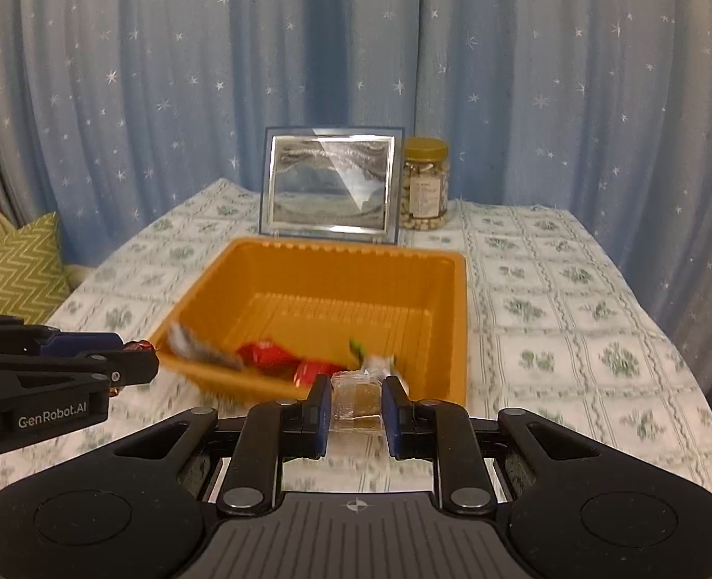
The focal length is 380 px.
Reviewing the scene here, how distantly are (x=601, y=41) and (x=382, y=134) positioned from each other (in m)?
0.541

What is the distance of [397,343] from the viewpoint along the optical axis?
0.392 m

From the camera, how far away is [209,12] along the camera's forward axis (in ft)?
2.007

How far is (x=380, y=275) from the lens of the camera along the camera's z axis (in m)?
0.424

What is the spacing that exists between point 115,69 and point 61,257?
0.510 metres

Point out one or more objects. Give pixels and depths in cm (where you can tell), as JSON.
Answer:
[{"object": "clear wrapper", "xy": [356, 399]}, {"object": "table", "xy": [565, 307], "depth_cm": 42.8}]

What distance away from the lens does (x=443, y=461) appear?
68mm

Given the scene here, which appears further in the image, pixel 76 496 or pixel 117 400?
pixel 117 400

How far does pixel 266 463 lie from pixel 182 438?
0.070 feet

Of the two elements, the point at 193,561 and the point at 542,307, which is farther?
the point at 542,307

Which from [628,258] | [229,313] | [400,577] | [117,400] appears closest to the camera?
[400,577]

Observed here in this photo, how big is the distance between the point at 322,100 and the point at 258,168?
20.3 centimetres

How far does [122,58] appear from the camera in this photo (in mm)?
671

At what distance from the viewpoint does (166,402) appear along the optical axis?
12.97 inches

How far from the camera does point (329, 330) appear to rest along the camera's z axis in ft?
1.353

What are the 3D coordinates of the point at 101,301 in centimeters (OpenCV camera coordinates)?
(-35.7, 1.7, 46.0)

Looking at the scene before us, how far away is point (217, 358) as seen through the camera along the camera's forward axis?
0.314 m

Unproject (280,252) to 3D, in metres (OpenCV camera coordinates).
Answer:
(-0.086, -0.043, 0.442)
